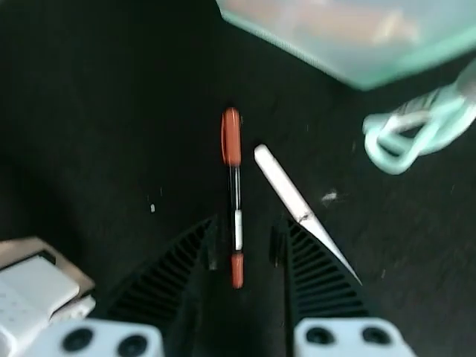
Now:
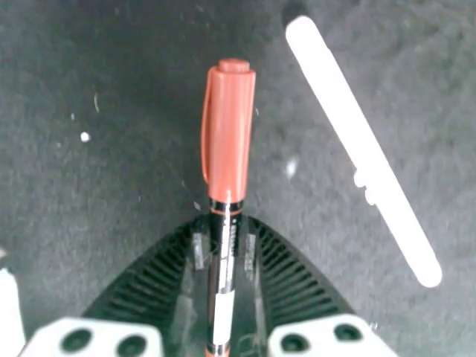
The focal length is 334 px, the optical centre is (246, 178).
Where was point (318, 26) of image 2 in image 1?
[270, 149]
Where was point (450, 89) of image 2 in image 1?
[342, 177]
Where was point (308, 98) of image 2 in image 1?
[269, 184]
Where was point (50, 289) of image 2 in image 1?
hidden
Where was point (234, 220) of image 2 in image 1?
[230, 242]
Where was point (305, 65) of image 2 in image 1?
[265, 167]
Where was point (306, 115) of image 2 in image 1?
[269, 193]
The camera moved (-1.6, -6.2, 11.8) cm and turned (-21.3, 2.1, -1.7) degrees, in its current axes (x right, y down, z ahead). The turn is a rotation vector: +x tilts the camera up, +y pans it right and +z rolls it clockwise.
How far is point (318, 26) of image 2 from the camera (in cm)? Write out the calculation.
Match in image 1: (270, 149)
Lens distortion: small
Corrected for the turn = (270, 149) rotated by (21.3, -2.1, 1.7) degrees = (262, 14)
Shift in x = 262 - 318 = -56 px
Pixels from centre = 262 - 246 = 16 px
Depth = (focal length * move right - pixels from centre * move ahead) / shift = (334 * (-1.6) - 16 * 11.8) / (-56) = (-534.4 - 188.8) / (-56) = -723.2 / (-56) = 12.9 cm
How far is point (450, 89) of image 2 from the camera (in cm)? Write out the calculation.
Match in image 1: (342, 177)
Lens distortion: small
Corrected for the turn = (342, 177) rotated by (21.3, -2.1, 1.7) degrees = (337, 50)
Shift in x = 337 - 450 = -113 px
Pixels from centre = 337 - 246 = 91 px
Depth = (focal length * move right - pixels from centre * move ahead) / shift = (334 * (-1.6) - 91 * 11.8) / (-113) = (-534.4 - 1073.8) / (-113) = -1608.2 / (-113) = 14.2 cm
